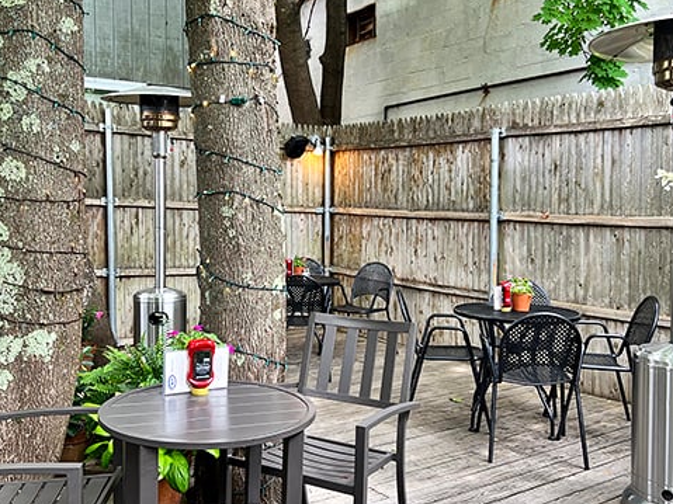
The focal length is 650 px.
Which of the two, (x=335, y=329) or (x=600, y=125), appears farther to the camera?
(x=600, y=125)

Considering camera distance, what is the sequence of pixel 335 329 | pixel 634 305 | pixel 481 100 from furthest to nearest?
pixel 481 100 > pixel 634 305 > pixel 335 329

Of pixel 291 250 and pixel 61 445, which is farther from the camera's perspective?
pixel 291 250

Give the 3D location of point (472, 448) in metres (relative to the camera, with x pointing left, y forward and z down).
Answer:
(-0.78, 3.84, 1.14)

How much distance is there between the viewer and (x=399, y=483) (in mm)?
2588

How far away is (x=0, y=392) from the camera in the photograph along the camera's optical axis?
7.85 ft

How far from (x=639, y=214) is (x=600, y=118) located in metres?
0.77

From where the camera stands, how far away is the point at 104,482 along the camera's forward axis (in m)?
2.16

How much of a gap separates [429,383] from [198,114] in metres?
3.41

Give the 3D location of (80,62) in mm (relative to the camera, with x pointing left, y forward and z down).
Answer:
(1045, 2572, -775)

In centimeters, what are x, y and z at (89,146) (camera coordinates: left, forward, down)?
(230, 586, -98)

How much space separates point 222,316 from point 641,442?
1.96 m

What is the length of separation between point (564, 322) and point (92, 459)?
102 inches

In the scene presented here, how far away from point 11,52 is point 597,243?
414cm

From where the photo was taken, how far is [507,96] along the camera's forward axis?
7.95 metres

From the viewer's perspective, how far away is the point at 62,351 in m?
2.53

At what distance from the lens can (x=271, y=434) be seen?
6.11 ft

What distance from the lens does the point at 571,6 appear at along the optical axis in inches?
266

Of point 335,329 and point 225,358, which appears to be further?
point 335,329

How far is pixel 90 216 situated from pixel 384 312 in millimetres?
3138

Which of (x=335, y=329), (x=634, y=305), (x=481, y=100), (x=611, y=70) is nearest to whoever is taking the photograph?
(x=335, y=329)

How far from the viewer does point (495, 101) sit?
8.10 m

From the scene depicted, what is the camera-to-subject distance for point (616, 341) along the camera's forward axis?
4.91 metres
